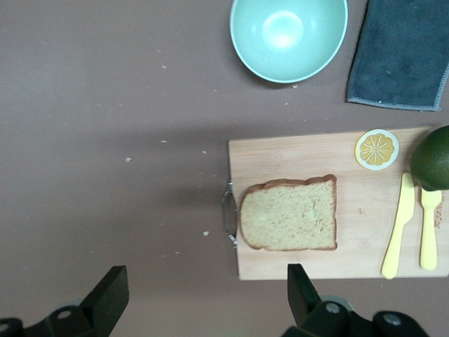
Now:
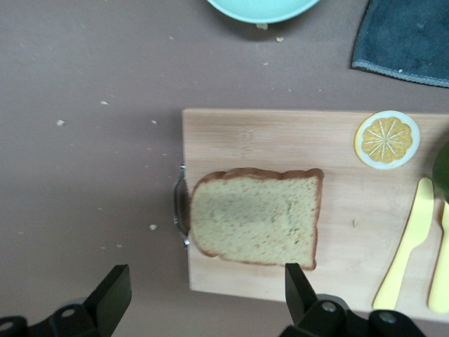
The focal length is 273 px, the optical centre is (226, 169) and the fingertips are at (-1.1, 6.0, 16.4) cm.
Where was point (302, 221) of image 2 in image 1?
[324, 214]
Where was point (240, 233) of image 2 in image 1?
[279, 228]
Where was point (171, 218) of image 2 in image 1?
[220, 225]
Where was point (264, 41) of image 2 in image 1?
[284, 88]
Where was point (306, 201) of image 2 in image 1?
[326, 199]
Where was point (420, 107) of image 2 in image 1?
[396, 125]
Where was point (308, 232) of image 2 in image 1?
[329, 221]
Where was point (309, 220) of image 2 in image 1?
[329, 212]
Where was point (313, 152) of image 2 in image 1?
[327, 162]
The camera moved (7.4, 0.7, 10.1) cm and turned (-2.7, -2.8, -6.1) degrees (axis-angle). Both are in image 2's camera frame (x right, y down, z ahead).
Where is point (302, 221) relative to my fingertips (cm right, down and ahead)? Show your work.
Match in image 1: (324, 214)
Lens distortion: small
Corrected for the turn = (324, 214) rotated by (2.7, 2.8, 6.1) degrees = (334, 213)
Parallax in x = 334 - 302 = 32 px
Pixels from centre = 334 - 226 = 108 px
Depth = (focal length × move right - pixels from centre × move ahead) / parallax = (273 × 7.4 - 108 × 10.1) / 32 = (2020.2 - 1090.8) / 32 = 929.4 / 32 = 29.0 cm
Right of the camera = (x - centre x) × depth / focal length = (302 - 226) × 29.0 / 273 = 8.1 cm
Down from the camera = (y - centre y) × depth / focal length = (221 - 169) × 29.0 / 273 = 5.5 cm
From the fingertips = (right, down, depth) - fingertips = (8.1, 5.5, 29.0) - (-1.1, 6.0, 16.4) = (9.2, -0.5, 12.6) cm
Would closing now pinch that exact spot? no
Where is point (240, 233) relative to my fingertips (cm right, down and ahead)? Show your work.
Match in image 1: (279, 228)
Lens distortion: small
Corrected for the turn = (279, 228) rotated by (2.7, 2.8, 6.1) degrees = (286, 221)
Parallax in x = 286 - 240 = 46 px
Pixels from centre = 286 - 226 = 60 px
Depth = (focal length × move right - pixels from centre × move ahead) / parallax = (273 × 7.4 - 60 × 10.1) / 46 = (2020.2 - 606) / 46 = 1414.2 / 46 = 30.7 cm
Right of the camera = (x - centre x) × depth / focal length = (240 - 226) × 30.7 / 273 = 1.6 cm
Down from the camera = (y - centre y) × depth / focal length = (233 - 169) × 30.7 / 273 = 7.2 cm
From the fingertips = (right, down, depth) - fingertips = (1.6, 7.2, 30.7) - (-1.1, 6.0, 16.4) = (2.7, 1.2, 14.3) cm
Would closing now pinch that exact spot? no
